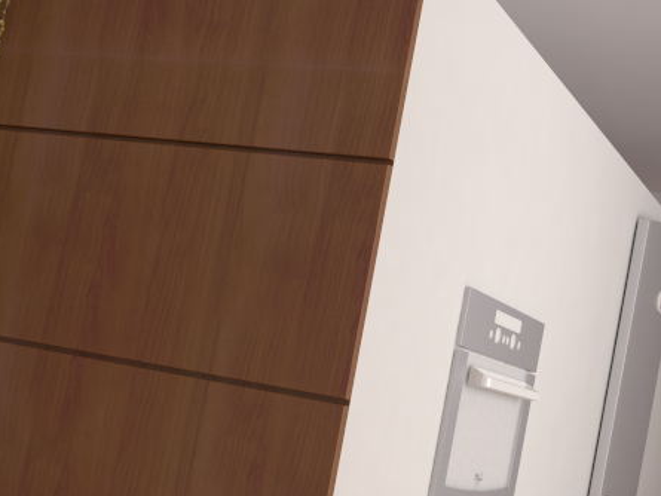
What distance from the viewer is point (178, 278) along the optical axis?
2.30 m

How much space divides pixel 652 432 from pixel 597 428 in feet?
3.14

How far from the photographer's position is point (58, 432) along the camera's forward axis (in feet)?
7.69

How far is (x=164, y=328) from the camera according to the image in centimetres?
230

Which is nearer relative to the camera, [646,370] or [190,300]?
[190,300]

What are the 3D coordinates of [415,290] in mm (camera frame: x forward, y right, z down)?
(2379, 150, 77)

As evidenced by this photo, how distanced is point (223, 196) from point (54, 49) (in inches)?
19.0

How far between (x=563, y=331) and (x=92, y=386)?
1.49 metres

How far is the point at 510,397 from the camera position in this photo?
301 cm

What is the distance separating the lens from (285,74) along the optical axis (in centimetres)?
229

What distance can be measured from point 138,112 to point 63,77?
0.19 metres

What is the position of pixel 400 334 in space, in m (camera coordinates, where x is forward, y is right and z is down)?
(2.34, 0.12, 0.15)

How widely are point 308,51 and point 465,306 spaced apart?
0.65 metres

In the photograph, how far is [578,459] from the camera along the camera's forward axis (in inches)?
149

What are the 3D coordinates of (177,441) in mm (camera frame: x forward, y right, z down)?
(2249, -264, 335)

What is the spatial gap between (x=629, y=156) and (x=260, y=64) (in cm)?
402

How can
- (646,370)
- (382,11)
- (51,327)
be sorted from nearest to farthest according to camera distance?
1. (382,11)
2. (51,327)
3. (646,370)

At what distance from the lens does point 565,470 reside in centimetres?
365

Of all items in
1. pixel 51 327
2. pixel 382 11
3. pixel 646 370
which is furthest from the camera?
pixel 646 370

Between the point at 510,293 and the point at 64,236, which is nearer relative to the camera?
the point at 64,236

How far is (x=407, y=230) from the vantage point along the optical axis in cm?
231

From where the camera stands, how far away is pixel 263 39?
7.61ft
